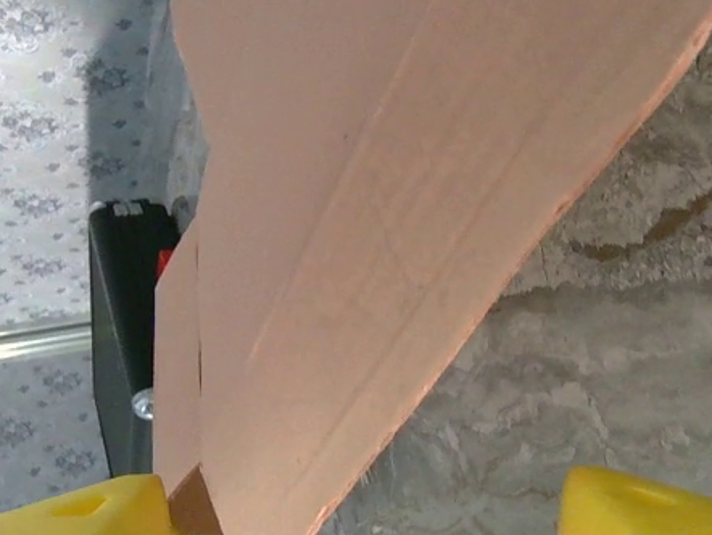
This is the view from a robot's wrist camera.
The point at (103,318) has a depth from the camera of 50.8 cm.
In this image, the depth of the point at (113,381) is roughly 50.8 cm.
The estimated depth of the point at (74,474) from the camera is 79.2 cm.
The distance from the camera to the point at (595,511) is 8.2 cm.
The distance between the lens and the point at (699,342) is 12.9 cm.
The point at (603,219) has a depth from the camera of 14.7 cm.
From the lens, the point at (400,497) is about 25.1 cm away.
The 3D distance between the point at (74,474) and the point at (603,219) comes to 81.4 cm.
